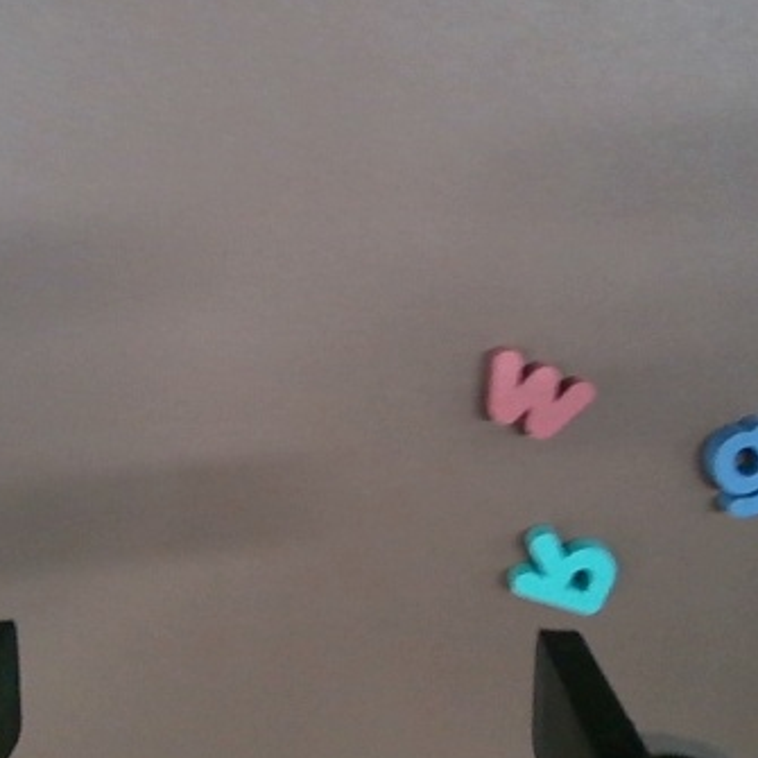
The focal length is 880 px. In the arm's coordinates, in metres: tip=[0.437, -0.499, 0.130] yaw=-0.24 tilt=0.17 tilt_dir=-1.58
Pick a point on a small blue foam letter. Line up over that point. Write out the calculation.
Small blue foam letter: at (745, 464)
Going straight down, the gripper lands at: (285, 421)
Error right in the image: about 0.162 m
Error up in the image: about -0.022 m
Image right, in the arm's axes = (cos(yaw), sin(yaw)) = (cos(-0.24), sin(-0.24)) = (0.971, -0.238)
Image up, in the arm's axes = (-sin(yaw), cos(yaw)) = (0.238, 0.971)
Move = error right * image right + error up * image up = 0.162 * (0.971, -0.238) + (-0.022) * (0.238, 0.971) = (0.152, -0.060) m
Target = tip + move = (0.437, -0.499) + (0.152, -0.060) = (0.589, -0.559) m
Length of the move = sqrt(0.152^2 + (-0.060)^2) = 0.163 m
Lined up to begin with (within 0.02 m)? 0.163 >= 0.02, so no
